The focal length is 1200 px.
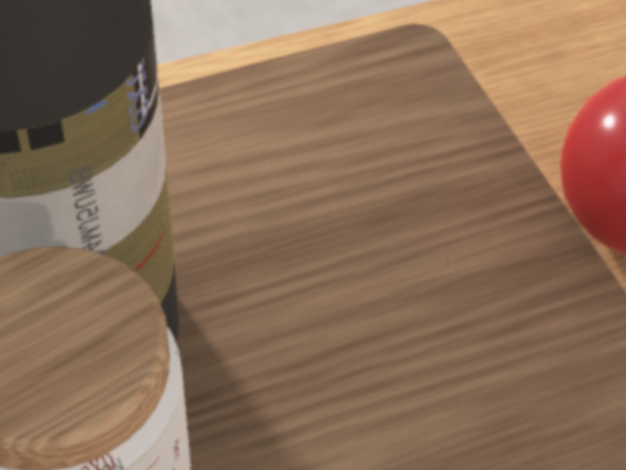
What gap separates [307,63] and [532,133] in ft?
0.370

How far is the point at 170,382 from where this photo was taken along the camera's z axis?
1.084ft

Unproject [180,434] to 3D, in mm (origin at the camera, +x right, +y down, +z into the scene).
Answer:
(-38, 57, 342)

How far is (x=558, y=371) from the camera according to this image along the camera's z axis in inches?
18.76

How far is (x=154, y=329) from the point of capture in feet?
1.052

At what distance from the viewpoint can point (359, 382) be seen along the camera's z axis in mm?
470

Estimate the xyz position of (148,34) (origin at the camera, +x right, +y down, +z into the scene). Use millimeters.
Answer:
(-49, -59, 357)

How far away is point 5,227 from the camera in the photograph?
36.6 centimetres

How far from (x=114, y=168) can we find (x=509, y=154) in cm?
23.8

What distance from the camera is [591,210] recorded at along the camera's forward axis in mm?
484

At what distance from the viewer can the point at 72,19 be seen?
12.46 inches

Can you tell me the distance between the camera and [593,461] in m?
0.451

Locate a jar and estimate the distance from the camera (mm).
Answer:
(66, 438), 299 mm
